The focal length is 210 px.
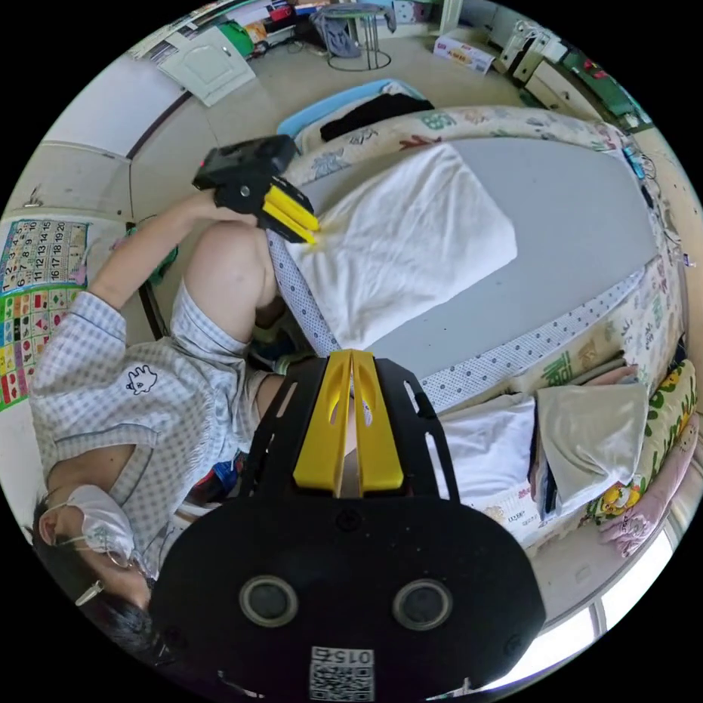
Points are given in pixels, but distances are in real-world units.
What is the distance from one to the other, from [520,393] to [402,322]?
0.363 metres

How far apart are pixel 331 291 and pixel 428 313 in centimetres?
21.1

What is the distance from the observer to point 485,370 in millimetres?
456

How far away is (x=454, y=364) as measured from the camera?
0.456 metres

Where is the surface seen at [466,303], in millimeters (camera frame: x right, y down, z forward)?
(249, -106, 424)

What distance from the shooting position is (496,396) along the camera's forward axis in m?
0.476

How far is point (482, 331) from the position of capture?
1.423ft

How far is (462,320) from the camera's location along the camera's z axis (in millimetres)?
432

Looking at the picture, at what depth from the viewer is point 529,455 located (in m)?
0.452

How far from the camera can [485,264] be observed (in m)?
0.346

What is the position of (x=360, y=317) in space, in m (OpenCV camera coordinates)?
(0.019, -0.074, 0.459)

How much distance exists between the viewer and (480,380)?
0.463 m

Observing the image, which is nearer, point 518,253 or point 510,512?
point 518,253

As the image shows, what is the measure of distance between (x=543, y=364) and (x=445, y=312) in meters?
0.346

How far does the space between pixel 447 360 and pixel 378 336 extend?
0.545ft

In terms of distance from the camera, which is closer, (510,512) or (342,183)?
(342,183)

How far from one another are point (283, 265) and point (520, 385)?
2.189ft

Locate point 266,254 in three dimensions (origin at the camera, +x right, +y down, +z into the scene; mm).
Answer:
(-189, -217, 430)

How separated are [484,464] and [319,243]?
27.43 inches

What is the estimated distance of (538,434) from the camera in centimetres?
42.7
